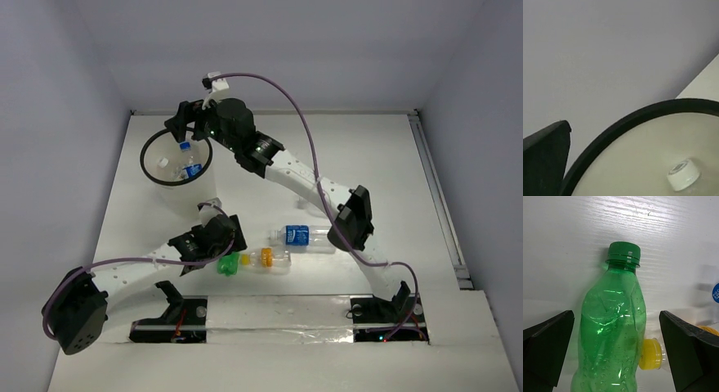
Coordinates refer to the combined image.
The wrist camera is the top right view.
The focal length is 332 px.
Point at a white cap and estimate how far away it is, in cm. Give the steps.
Pixel: (684, 174)
Opposite edges: (676, 165), (690, 185)
Size in pixels = √((690 − 676)² + (185 − 165)²) = 24 px
Actual size ≈ 2.2 cm
Distance = focal length × actual size ÷ size in pixels = 332 × 2.2 ÷ 24 = 30.4 cm
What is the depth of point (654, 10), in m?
0.521
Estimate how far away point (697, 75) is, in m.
0.642
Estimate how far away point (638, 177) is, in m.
0.294
